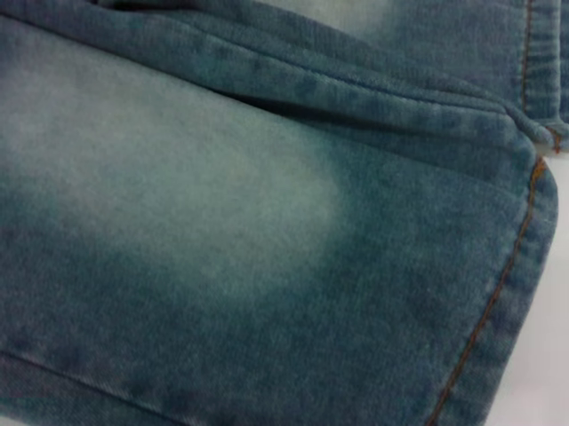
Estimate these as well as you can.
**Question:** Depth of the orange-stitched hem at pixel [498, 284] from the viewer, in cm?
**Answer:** Around 21.7 centimetres.

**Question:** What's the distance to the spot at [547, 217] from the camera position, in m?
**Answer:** Close to 0.228 metres.

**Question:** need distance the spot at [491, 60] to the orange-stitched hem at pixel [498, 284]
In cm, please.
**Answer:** Estimated: 11.3 centimetres.

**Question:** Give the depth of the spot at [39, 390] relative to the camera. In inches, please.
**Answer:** 7.7 inches from the camera.

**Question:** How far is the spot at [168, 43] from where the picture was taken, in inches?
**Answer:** Estimated at 9.2 inches.

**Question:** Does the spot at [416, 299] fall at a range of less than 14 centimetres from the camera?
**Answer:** no

